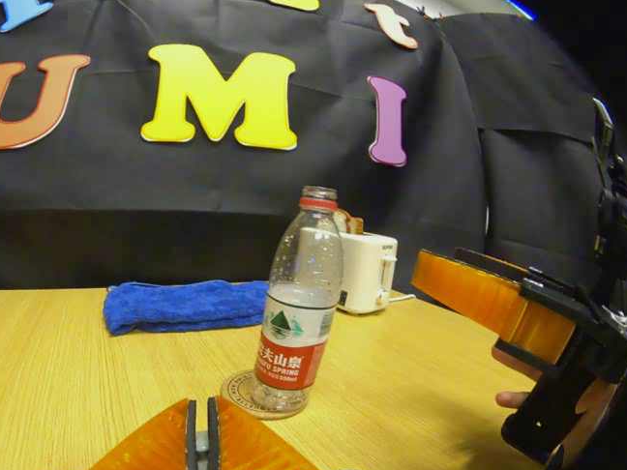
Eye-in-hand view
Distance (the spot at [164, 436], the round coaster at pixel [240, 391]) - 20.4cm
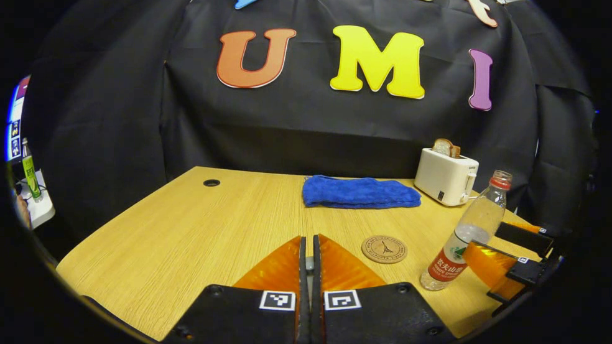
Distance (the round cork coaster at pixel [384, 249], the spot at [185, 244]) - 36.5cm
